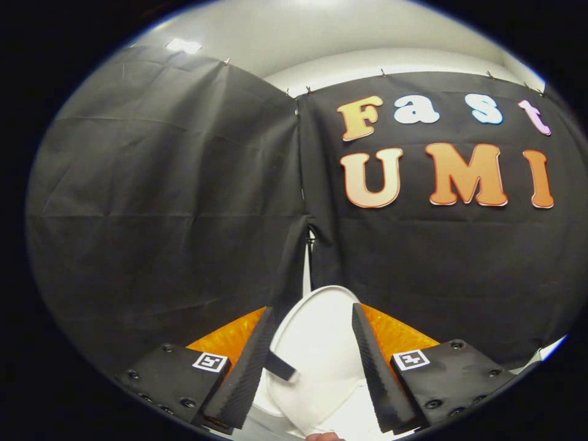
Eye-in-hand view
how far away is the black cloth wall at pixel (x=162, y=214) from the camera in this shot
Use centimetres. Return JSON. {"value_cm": 59.3}
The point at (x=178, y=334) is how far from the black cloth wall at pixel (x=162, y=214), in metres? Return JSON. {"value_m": 0.574}
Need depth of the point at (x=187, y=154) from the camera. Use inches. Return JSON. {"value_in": 25.3}
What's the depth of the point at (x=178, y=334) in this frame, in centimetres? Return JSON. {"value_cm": 58.2}
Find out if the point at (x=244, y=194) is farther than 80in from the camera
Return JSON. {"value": false}
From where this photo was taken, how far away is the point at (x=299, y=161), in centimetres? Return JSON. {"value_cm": 111.5}
